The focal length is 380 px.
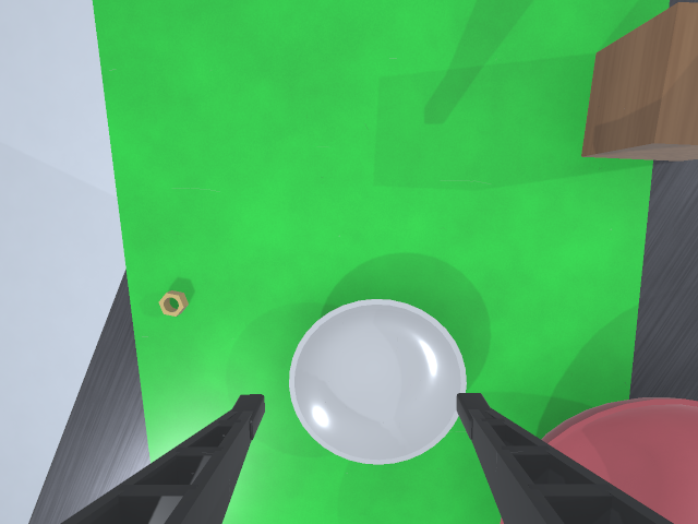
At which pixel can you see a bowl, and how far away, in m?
(376,381), 0.226 m

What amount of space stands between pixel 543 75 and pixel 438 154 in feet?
0.217

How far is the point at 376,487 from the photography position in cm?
24.3

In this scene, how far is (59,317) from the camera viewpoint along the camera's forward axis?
0.894 m

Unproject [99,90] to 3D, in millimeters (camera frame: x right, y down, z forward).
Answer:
(-526, -363, 806)

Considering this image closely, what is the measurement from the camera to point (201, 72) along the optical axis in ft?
0.671

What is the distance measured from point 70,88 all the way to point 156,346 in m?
0.854

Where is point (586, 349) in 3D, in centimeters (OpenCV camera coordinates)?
(13.9, 5.1, 22.3)

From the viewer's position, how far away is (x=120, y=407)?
0.240 meters

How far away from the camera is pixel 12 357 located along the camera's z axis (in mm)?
915

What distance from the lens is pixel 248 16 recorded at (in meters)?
0.199

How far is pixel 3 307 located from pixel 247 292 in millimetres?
1009

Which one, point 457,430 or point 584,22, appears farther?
point 457,430

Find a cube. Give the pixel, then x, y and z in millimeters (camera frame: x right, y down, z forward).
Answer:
(647,92), at (125, -71, 159)

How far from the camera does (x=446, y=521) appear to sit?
245mm

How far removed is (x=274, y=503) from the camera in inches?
9.73

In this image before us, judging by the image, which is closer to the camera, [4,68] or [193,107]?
[193,107]

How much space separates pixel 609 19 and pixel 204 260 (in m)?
0.250

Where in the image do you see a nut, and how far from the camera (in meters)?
(167, 306), 0.223 meters
